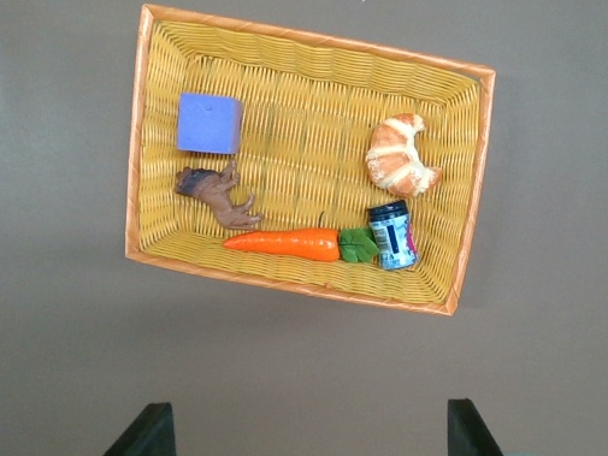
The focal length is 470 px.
**The yellow tray at (476, 188): nearer than 300 mm to the end effector's fingertips? Answer yes or no.**
No

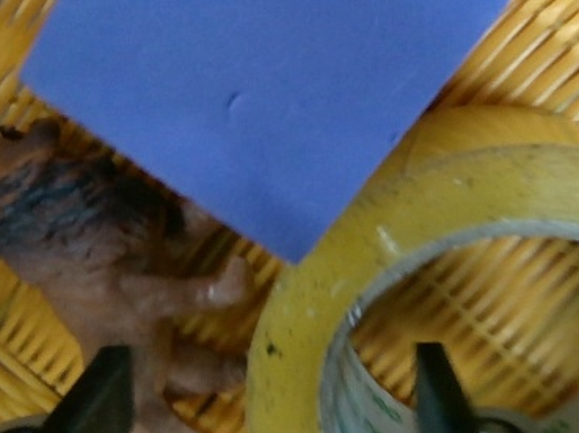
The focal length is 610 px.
**The tape: nearer than 40 mm to the end effector's fingertips? Answer yes or no.**
No

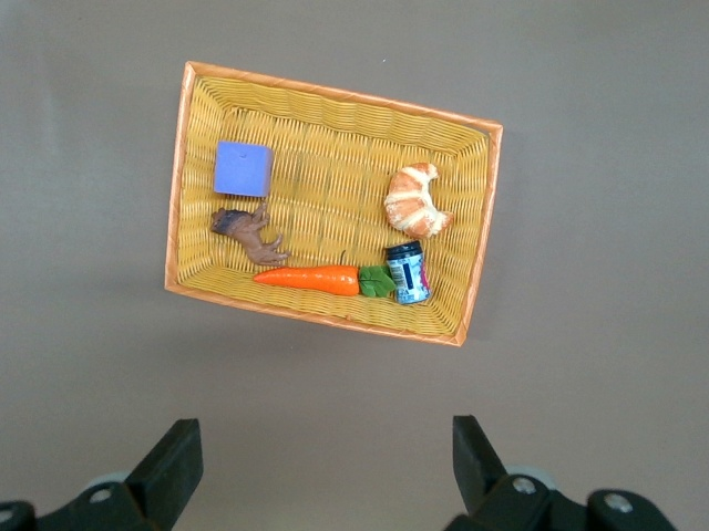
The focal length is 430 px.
**The yellow basket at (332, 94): nearer than 720 mm to the end effector's fingertips? Answer yes or no.**
Yes

